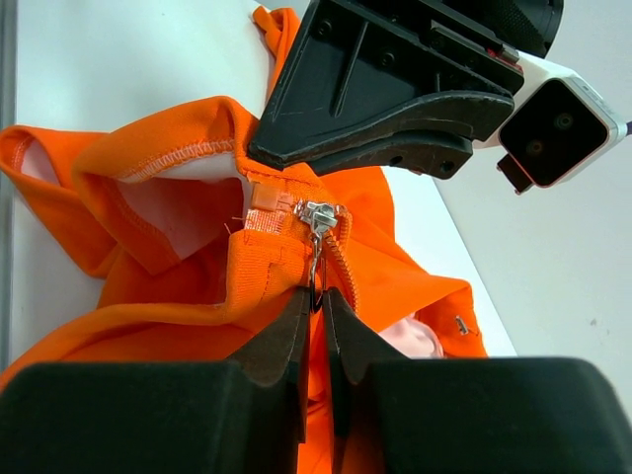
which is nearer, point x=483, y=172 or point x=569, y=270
Point x=569, y=270
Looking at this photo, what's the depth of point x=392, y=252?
20.3 inches
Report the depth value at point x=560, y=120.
7.5 inches
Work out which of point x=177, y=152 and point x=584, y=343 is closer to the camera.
Point x=177, y=152
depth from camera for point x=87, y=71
14.1 inches
